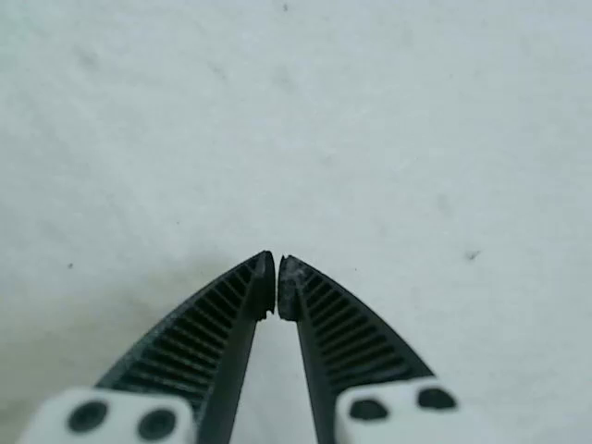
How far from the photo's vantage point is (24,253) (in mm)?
137

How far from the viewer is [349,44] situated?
168mm

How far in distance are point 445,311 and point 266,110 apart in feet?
0.36

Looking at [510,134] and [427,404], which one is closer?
[427,404]

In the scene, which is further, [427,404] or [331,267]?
[331,267]

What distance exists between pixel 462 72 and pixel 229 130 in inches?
4.09

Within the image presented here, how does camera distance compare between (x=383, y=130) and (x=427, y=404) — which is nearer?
(x=427, y=404)

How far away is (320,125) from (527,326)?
4.95 inches

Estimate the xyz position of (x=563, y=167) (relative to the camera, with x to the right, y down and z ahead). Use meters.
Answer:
(0.126, -0.022, 0.195)

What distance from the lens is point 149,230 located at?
0.476 feet

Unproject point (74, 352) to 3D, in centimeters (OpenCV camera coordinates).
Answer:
(-7.1, 4.5, 13.8)

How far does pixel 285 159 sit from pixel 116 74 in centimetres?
6.6

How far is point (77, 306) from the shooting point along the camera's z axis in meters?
0.14

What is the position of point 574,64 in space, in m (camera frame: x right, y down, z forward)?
(0.133, -0.071, 0.197)

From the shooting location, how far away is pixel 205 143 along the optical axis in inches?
5.99

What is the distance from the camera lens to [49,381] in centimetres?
13.6

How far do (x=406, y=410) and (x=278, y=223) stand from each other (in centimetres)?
8.9

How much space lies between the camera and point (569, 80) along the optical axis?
19.6 centimetres

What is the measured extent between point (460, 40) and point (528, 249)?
0.10 metres

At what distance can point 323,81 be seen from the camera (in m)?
0.17

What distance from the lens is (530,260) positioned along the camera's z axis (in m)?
0.19
